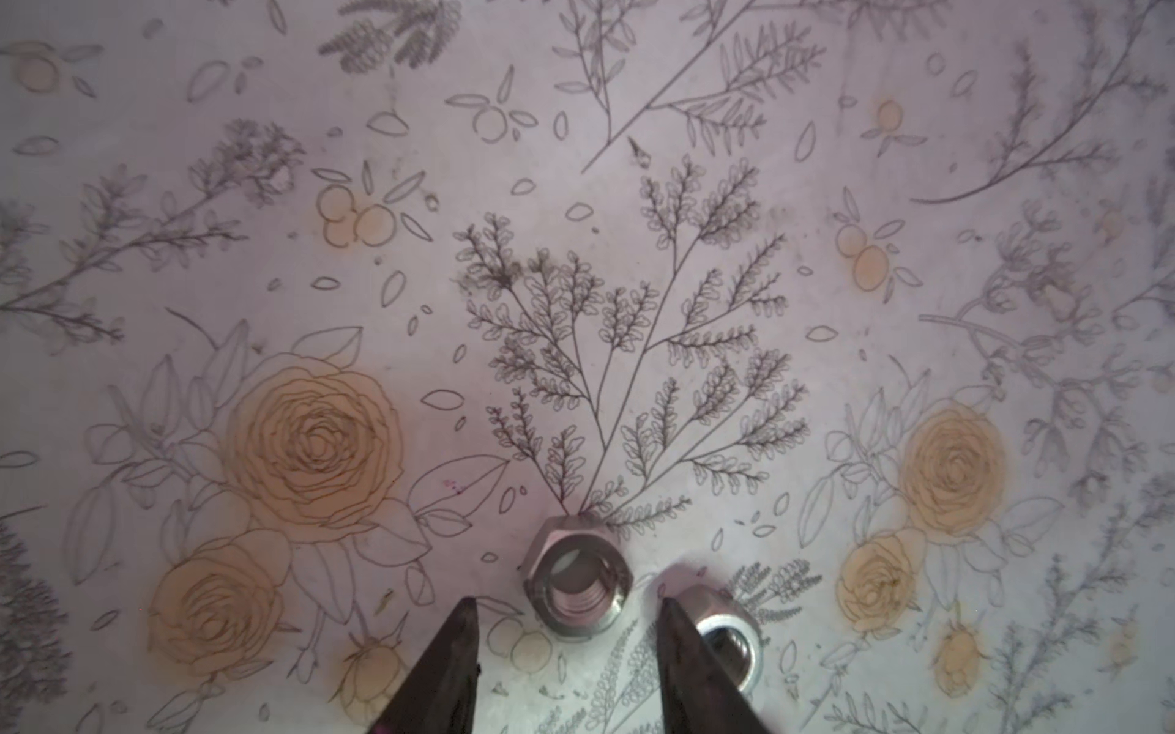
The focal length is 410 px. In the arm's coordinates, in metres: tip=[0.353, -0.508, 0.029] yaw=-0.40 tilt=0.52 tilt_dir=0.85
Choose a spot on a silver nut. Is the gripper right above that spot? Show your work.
Silver nut: pixel (578, 588)
Going straight down, the gripper lands at: (569, 597)
Error right in the picture ≈ 0.002 m
Error up in the picture ≈ 0.002 m
Picture right, in the arm's axes = (cos(yaw), sin(yaw)) = (cos(-0.40), sin(-0.40)) = (0.921, -0.389)
Picture up, in the arm's axes = (-sin(yaw), cos(yaw)) = (0.389, 0.921)
Move = error right × picture right + error up × picture up = 0.002 × (0.921, -0.389) + 0.002 × (0.389, 0.921) = (0.003, 0.001) m
Goal = tip + move = (0.353, -0.508) + (0.003, 0.001) = (0.356, -0.507) m
Length of the move = √(0.003² + 0.001²) = 0.003 m
Lined up (within 0.02 m)? 0.003 < 0.02, so yes
